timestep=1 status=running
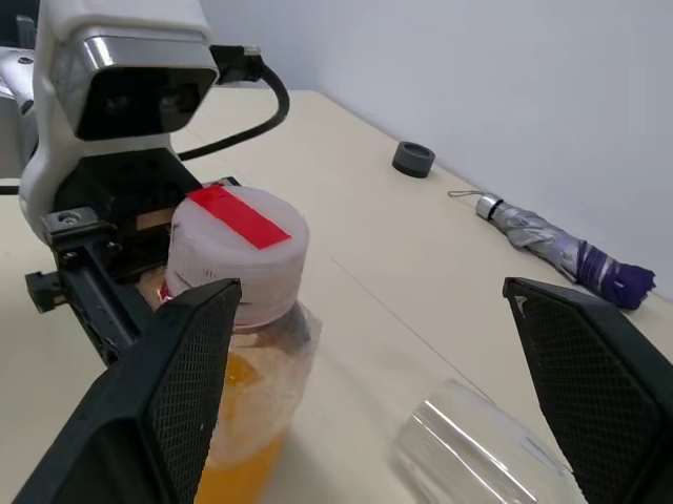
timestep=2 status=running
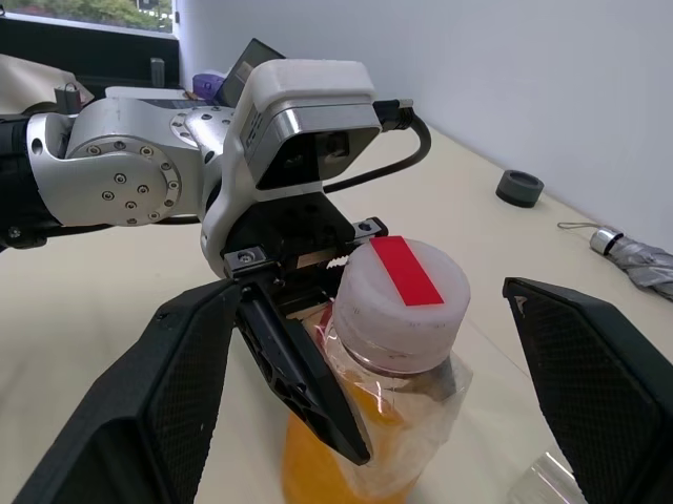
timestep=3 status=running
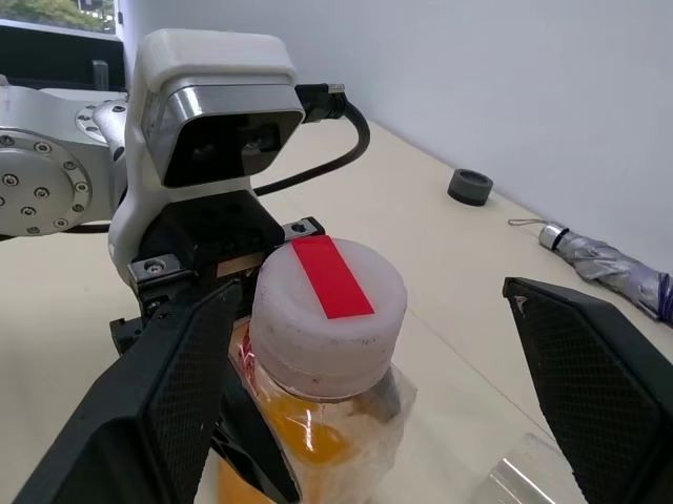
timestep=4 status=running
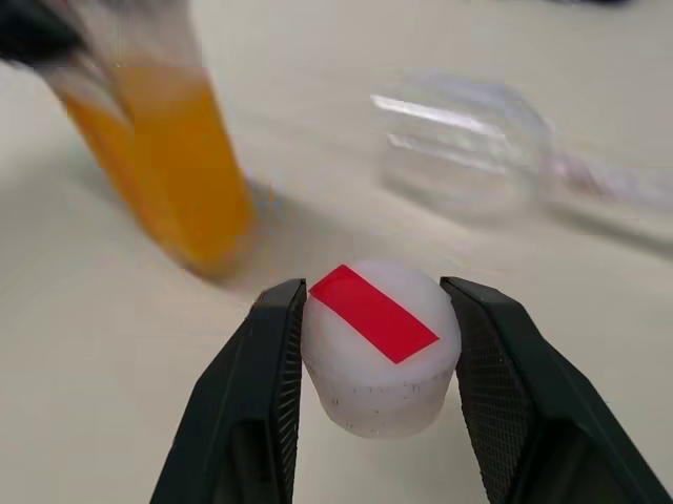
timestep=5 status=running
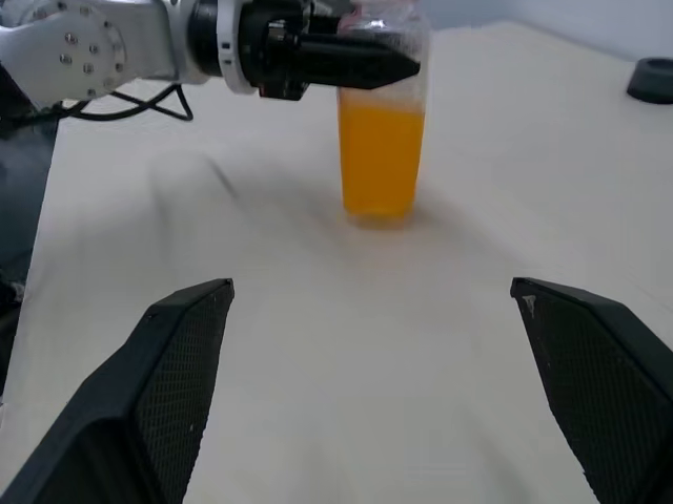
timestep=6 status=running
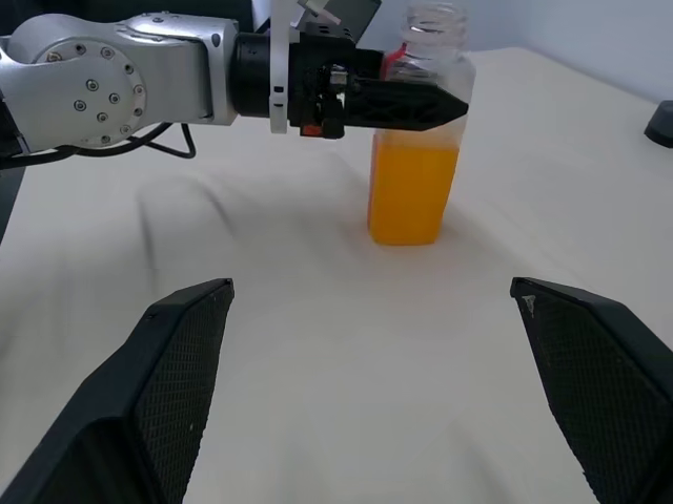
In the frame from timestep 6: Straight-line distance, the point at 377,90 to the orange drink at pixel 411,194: 8 cm.
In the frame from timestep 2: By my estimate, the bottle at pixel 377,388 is 13 cm from the camera.
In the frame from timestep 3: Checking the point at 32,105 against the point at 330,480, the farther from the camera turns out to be the point at 32,105.
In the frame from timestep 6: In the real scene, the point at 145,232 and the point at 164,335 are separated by 27 cm, point to point.
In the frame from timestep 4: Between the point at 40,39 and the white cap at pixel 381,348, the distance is 14 cm.
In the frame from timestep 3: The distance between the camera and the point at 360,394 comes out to 11 cm.
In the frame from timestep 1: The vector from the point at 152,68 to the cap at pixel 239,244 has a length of 6 cm.
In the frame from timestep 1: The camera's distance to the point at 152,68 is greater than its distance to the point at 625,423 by 6 cm.
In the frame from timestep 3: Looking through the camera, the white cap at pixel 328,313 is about 10 cm away.
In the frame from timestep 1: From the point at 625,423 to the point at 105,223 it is 15 cm.
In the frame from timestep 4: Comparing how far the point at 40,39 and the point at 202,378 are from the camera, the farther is the point at 40,39.
